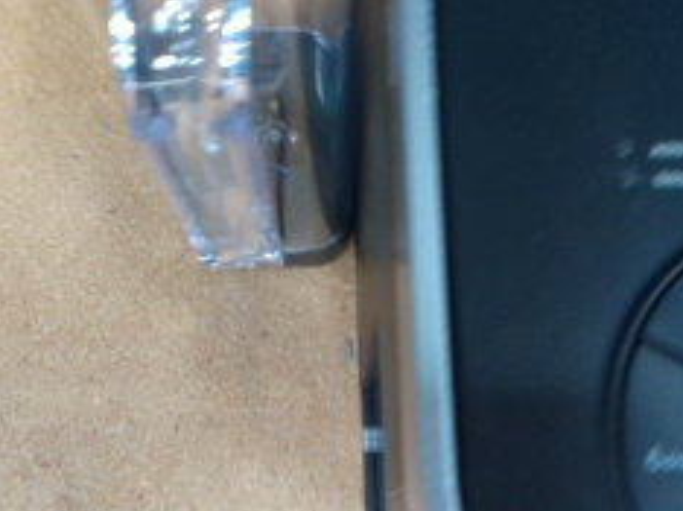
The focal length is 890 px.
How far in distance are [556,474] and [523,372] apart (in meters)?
0.01

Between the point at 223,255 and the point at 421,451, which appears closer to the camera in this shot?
the point at 421,451

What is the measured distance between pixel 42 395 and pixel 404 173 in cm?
33.9

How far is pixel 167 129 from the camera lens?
194 millimetres

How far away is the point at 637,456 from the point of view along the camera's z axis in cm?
12.4

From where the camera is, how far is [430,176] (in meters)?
0.14

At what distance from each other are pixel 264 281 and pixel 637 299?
1.072ft

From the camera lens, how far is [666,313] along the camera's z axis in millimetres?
129

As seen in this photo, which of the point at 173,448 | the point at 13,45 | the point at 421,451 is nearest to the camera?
the point at 421,451

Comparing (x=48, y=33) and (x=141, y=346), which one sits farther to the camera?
(x=48, y=33)

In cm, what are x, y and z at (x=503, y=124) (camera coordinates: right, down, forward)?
(2.5, -2.0, 13.9)

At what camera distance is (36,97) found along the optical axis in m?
0.48

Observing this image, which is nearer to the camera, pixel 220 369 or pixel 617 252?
pixel 617 252

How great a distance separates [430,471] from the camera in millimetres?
126

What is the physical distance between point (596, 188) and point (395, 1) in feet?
0.15

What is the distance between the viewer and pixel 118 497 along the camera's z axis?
418 mm

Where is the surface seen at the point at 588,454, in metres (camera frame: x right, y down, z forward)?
(0.034, 0.027, 0.124)

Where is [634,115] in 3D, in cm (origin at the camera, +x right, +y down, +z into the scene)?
(4.5, -2.2, 13.9)

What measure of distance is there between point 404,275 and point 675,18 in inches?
2.41

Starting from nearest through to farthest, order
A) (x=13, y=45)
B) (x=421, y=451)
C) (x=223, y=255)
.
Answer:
(x=421, y=451) < (x=223, y=255) < (x=13, y=45)

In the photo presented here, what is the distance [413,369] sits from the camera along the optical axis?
0.13 meters

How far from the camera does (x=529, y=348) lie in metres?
0.13

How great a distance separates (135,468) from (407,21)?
326mm
